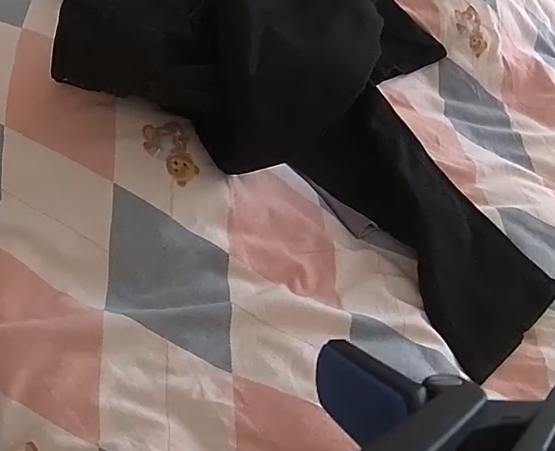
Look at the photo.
(1) Between point (171, 63) and point (378, 189), what's closest to the camera?
Solution: Point (171, 63) is nearer the lens.
(2) How far is point (19, 196) from me, looking through this camera?
Solution: 574 millimetres or so.
(3) Point (253, 145) — depth?
Solution: Looks like 586 millimetres.
(4) Is the camera more than 400 millimetres away from point (241, 88)?
Solution: Yes
(5) Point (271, 357) from point (171, 63), distance?
Solution: I'd say 283 millimetres.
(6) What's the depth of point (271, 357) in this frame?
Solution: 533 millimetres, roughly.
